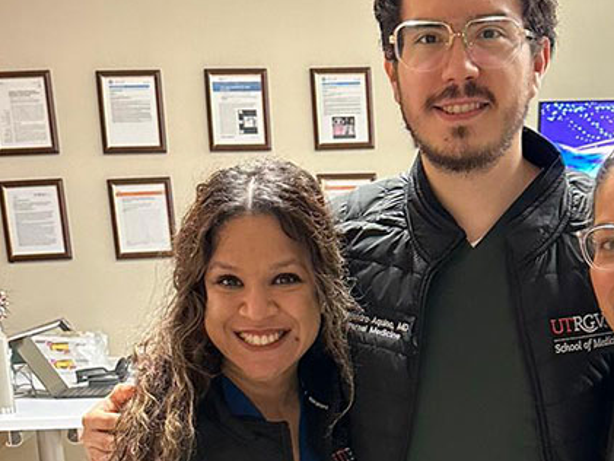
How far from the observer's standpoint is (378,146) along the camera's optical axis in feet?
11.6

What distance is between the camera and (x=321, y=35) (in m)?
3.49

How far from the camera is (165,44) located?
3.50 m

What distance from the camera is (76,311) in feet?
11.8

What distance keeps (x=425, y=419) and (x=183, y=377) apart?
43 cm

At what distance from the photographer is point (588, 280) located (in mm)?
1258

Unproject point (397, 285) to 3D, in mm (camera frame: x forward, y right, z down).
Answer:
(1335, 170, 102)

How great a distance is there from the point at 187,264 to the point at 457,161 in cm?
51

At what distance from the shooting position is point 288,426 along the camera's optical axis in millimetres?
1264

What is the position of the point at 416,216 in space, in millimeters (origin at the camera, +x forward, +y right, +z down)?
(1359, 210, -26)

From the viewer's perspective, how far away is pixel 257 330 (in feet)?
4.13

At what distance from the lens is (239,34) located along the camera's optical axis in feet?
11.4

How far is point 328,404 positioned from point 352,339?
0.13 metres

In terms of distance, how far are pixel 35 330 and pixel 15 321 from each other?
1.63 ft

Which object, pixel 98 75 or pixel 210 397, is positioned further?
pixel 98 75

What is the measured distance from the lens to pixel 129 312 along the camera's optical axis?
11.9ft

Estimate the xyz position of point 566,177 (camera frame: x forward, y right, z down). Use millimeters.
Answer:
(1362, 509, -105)

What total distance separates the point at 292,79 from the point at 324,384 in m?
2.37

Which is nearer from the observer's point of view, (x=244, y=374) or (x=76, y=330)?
(x=244, y=374)

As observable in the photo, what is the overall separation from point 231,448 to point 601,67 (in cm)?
300

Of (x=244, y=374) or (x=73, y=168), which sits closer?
(x=244, y=374)
